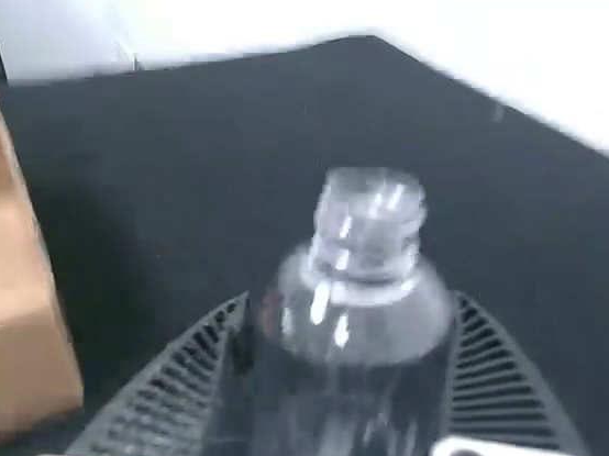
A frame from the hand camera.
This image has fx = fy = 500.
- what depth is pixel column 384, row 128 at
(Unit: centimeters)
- around 31.1 centimeters
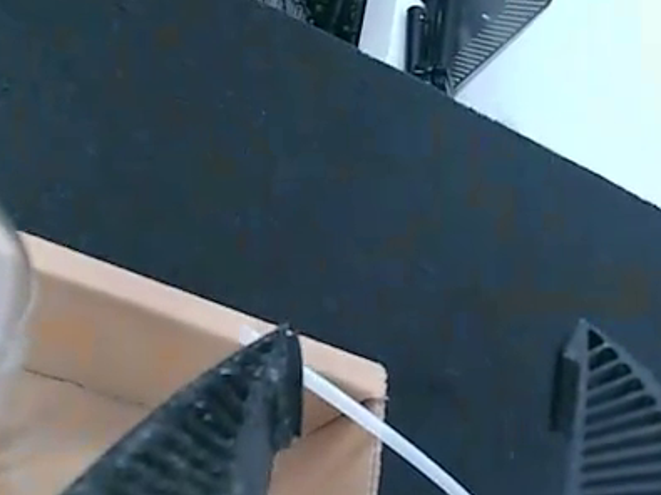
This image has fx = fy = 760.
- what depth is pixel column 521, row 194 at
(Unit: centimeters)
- around 24.7 centimeters
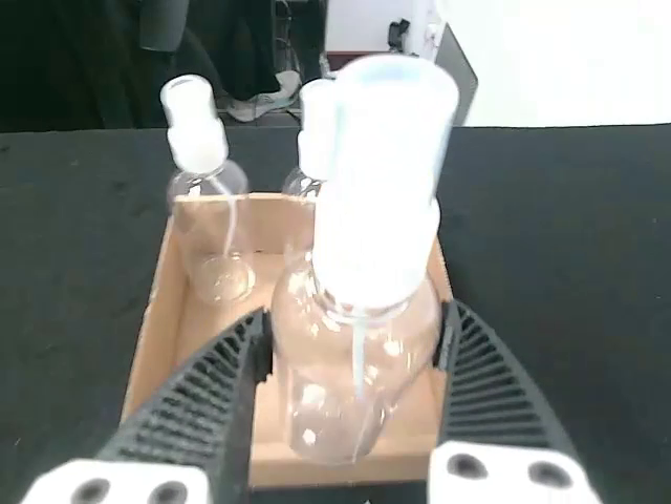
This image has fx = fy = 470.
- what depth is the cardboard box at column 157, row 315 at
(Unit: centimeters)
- around 24.5 centimeters
